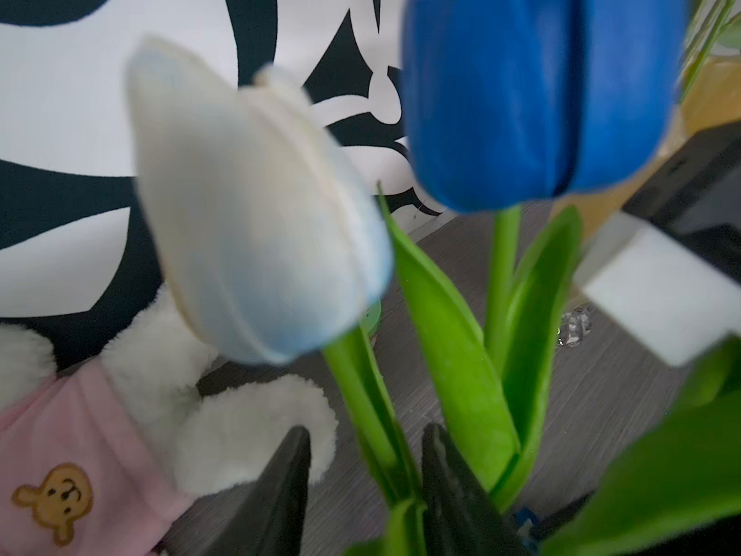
Aligning the fingers with the plush toy, as seen in the wrist camera, takes a vertical move of 8.7 centimetres down.
Laterally, the plush toy lies away from the gripper tips by 15.8 centimetres to the left.
